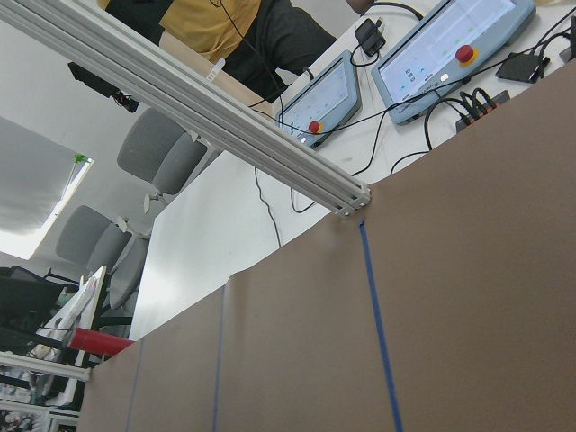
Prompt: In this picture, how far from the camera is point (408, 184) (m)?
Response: 0.622 m.

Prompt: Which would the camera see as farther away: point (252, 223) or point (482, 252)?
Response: Point (252, 223).

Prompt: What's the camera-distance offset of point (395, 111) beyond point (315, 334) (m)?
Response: 0.182 m.

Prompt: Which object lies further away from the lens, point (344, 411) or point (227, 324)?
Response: Point (227, 324).

